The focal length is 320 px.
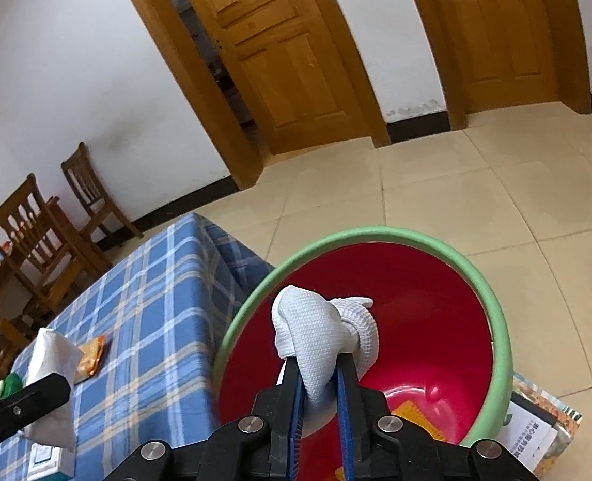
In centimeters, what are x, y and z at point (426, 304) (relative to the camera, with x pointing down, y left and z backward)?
(5.9, -12.5, -28.4)

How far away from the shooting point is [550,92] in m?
1.383

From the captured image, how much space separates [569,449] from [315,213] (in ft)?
4.236

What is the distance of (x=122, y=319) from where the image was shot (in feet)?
1.097

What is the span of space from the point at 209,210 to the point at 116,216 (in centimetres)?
81.6

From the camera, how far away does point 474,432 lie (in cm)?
12.3

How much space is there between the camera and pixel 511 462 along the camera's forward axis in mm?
47

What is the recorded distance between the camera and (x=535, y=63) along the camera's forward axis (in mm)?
1310

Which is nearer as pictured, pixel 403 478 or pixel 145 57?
pixel 403 478

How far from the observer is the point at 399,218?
1.160m

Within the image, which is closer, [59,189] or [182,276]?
[182,276]

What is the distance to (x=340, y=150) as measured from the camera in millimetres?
1873

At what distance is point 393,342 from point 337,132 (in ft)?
5.941

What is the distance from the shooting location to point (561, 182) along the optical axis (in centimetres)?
91.2

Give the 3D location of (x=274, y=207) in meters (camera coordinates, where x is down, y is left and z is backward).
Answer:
(-0.170, 0.115, -1.658)

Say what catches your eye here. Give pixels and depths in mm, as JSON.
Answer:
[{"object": "red bin", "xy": [432, 319], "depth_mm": 293}, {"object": "worktop", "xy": [158, 297], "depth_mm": 330}]

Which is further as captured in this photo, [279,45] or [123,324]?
[279,45]

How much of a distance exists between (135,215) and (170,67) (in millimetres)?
1231
